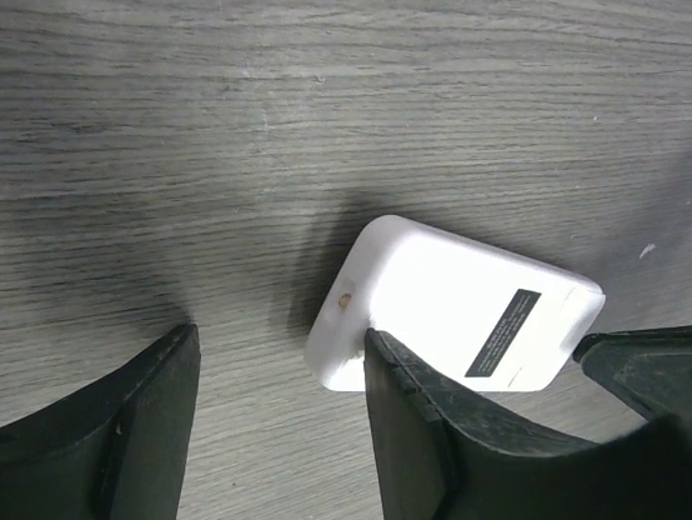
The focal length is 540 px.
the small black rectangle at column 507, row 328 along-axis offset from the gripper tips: 0.024 m
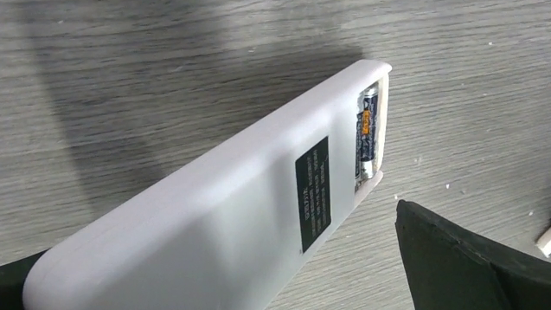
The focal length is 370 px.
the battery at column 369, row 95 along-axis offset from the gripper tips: 0.021 m
